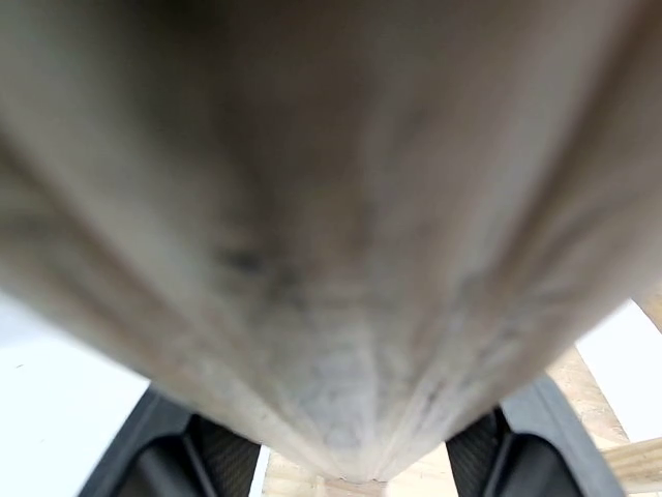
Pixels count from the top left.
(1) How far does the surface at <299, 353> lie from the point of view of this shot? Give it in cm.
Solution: approximately 5.4 centimeters
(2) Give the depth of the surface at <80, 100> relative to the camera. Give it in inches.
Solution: approximately 1.4 inches
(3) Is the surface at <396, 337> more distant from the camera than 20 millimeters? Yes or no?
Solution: yes
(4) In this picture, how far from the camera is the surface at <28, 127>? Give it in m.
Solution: approximately 0.037 meters
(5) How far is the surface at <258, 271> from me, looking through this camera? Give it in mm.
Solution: approximately 46 millimeters
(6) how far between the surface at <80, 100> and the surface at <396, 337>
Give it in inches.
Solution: approximately 2.1 inches
